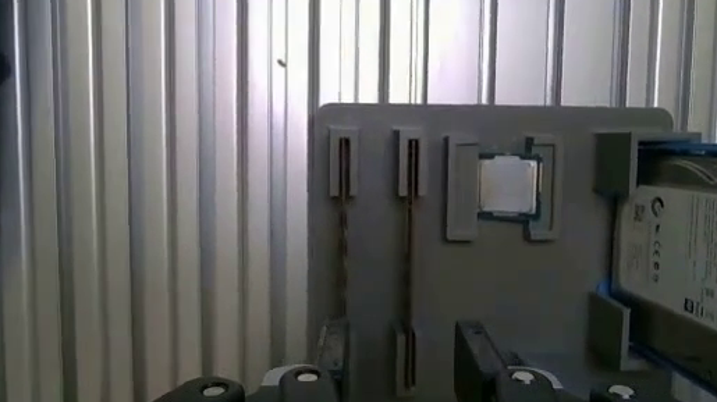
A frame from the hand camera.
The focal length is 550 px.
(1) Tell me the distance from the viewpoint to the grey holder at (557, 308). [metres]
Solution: 0.319 metres
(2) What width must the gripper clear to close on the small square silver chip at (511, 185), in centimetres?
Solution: 3.2 centimetres
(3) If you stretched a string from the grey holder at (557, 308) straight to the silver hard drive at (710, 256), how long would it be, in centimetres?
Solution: 10.0 centimetres
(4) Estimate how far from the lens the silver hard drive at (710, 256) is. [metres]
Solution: 0.236 metres
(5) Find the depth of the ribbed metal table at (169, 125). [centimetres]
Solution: 30.7 centimetres
